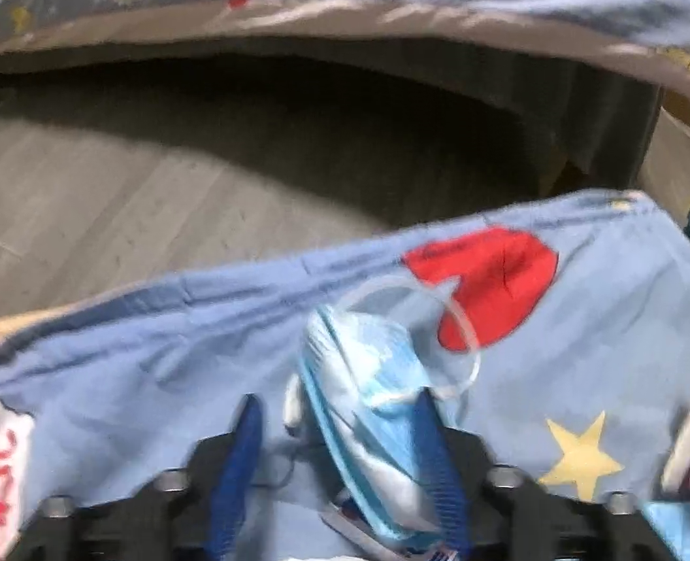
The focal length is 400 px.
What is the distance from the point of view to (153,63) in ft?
2.460

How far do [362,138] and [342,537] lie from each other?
1.962ft

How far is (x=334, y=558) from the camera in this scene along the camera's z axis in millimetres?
118

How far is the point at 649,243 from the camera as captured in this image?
226 mm

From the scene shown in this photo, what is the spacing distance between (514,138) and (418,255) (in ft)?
1.919

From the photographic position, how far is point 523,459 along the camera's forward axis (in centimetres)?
15.1

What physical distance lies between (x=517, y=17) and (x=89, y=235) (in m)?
0.593

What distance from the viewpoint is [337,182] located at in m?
0.570

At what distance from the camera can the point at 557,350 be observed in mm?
182

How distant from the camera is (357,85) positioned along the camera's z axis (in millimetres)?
715

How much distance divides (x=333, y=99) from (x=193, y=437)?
2.209 feet

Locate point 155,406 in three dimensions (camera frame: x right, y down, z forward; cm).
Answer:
(-7.7, 5.0, 14.5)

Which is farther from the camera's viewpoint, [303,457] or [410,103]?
[410,103]

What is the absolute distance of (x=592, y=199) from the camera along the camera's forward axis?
24.2cm

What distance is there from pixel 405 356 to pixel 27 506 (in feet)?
0.539

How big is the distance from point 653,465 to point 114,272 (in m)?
0.566

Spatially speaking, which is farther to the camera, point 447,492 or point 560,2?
point 560,2

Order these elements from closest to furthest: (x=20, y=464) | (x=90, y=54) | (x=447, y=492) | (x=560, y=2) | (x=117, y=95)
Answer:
(x=447, y=492)
(x=20, y=464)
(x=560, y=2)
(x=90, y=54)
(x=117, y=95)

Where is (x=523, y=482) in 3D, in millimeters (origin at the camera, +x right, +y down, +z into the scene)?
(38, 42, 71)

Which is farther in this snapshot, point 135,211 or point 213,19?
point 135,211

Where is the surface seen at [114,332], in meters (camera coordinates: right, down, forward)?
(-0.103, 0.022, 0.157)

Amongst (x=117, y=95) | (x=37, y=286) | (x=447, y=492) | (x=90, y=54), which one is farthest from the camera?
(x=117, y=95)

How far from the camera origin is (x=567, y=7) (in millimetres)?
272
